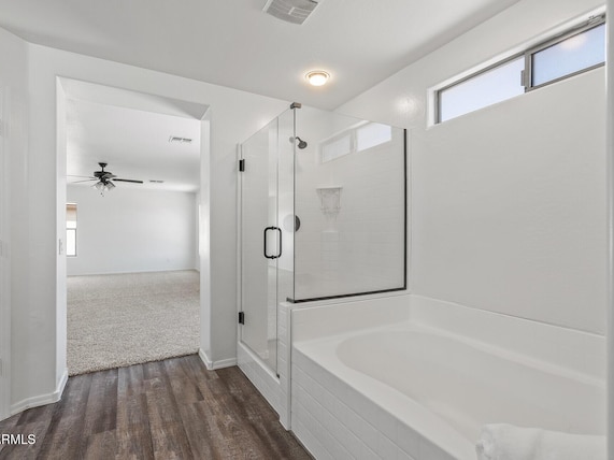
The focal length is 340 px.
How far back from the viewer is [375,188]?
2.57 m

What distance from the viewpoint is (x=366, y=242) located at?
255cm

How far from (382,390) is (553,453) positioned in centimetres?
69

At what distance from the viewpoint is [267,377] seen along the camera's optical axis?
7.81ft

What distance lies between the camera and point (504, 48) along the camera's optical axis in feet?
6.59

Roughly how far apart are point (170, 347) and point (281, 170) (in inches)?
84.5

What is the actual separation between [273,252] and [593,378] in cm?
195

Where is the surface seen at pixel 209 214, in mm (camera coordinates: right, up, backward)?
(-861, 137, -2970)

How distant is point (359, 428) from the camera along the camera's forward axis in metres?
1.46

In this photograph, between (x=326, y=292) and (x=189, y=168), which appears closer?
(x=326, y=292)

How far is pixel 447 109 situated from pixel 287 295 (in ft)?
5.66

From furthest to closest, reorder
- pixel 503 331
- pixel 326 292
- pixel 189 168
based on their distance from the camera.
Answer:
pixel 189 168 > pixel 326 292 > pixel 503 331

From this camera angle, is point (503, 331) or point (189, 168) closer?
point (503, 331)

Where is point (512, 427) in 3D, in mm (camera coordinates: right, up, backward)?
(561, -540, -937)

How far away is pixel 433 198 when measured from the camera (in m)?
2.43

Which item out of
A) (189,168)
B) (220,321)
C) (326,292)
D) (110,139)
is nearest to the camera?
(326,292)

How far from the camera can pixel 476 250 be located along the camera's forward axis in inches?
83.9

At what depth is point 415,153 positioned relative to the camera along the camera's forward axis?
2580 millimetres

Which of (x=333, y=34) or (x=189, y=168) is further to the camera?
(x=189, y=168)

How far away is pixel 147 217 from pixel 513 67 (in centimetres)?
949

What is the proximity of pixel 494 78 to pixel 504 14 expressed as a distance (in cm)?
35

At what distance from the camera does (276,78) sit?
287 centimetres

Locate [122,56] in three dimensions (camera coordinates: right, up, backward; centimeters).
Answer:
(-138, 129, -251)
